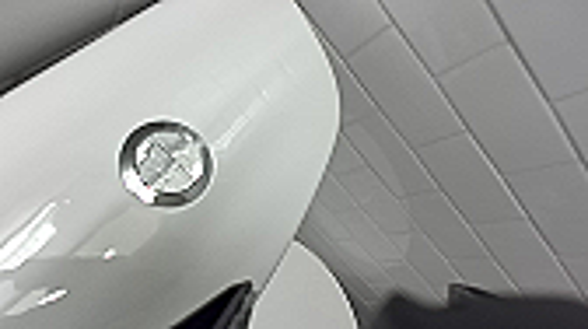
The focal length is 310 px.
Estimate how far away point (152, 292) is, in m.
0.183
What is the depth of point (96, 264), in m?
0.171
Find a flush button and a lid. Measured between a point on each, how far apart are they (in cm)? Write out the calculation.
Flush button: at (166, 162), depth ≈ 20.5 cm
Lid: at (302, 292), depth ≈ 70.0 cm
Difference across the image ≈ 29.4 cm
Depth difference = 70.0 - 20.5 = 49.5 cm
Straight-line distance = √(difference across the image² + depth difference²) = √(29.4² + 49.5²) = 57.6 cm
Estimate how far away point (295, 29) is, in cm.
31.3
